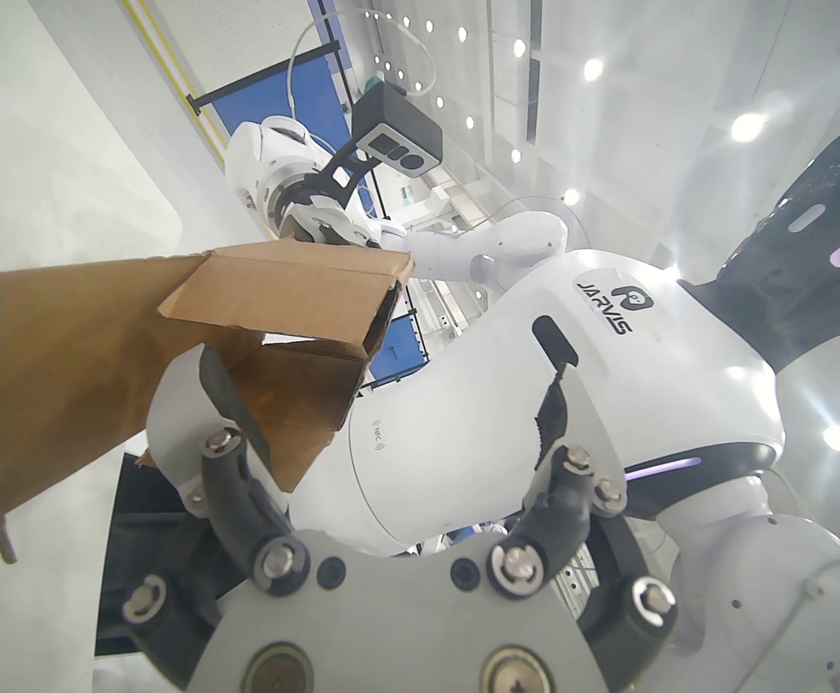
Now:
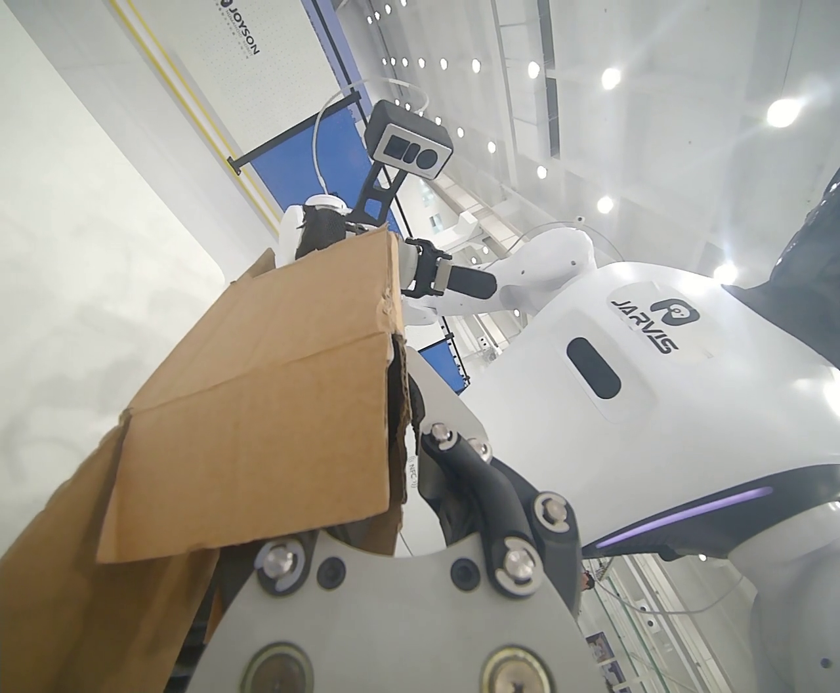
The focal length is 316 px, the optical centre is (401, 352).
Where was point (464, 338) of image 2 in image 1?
[426, 315]
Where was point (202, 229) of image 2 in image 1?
[153, 172]
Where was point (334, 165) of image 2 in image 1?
[305, 118]
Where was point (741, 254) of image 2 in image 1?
[686, 258]
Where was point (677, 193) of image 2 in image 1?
[638, 193]
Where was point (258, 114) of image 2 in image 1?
[224, 51]
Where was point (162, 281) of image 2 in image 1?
[113, 222]
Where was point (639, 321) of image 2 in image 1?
[600, 304]
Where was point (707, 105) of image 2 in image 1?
[678, 111]
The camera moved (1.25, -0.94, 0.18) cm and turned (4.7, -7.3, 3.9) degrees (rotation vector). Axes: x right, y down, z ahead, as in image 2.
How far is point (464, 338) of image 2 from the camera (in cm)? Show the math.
Match in image 1: (426, 315)
Lens distortion: small
Corrected for the turn = (426, 315) rotated by (-4.7, 7.3, -3.9) degrees = (465, 338)
Disparity in x = 465 - 464 = 1 px, too small to triangulate
Depth ~ 519.2 cm
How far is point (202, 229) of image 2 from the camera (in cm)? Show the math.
Match in image 1: (153, 172)
Lens distortion: too large to triangulate
Depth ~ 179.0 cm
